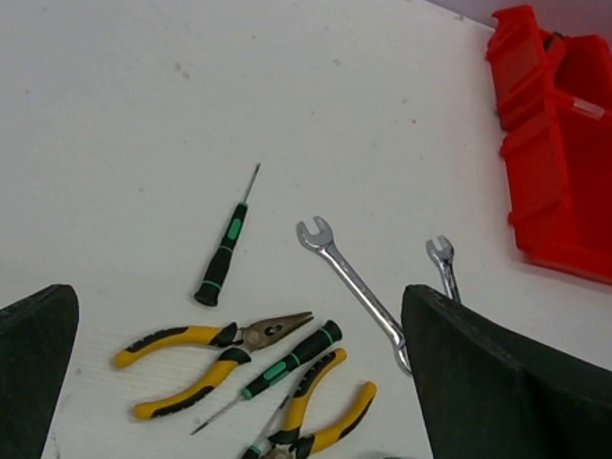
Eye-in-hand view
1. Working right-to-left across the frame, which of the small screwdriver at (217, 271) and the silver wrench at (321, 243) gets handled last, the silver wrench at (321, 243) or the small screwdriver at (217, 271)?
the small screwdriver
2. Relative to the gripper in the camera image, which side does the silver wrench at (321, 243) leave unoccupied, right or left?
left
